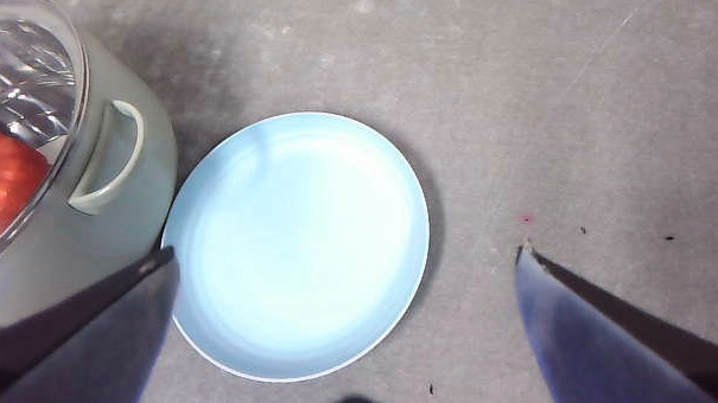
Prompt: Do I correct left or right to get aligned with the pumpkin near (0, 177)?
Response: Left.

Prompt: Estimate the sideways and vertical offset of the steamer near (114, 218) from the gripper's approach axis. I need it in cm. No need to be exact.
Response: Left by 15 centimeters; down by 9 centimeters.

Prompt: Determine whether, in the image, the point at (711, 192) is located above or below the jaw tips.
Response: Above.

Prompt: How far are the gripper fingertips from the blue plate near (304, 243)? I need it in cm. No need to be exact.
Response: 28 centimeters.

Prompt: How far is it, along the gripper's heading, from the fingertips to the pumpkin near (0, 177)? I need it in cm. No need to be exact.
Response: 22 centimeters.

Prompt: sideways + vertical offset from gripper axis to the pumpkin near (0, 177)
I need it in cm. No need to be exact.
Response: Left by 23 centimeters; down by 7 centimeters.

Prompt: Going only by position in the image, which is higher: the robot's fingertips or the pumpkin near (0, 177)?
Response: The pumpkin near (0, 177).

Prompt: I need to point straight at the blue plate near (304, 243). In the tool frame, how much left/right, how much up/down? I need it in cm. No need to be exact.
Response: Left by 3 centimeters; down by 14 centimeters.

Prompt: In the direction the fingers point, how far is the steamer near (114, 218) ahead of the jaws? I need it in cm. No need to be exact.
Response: 20 centimeters.

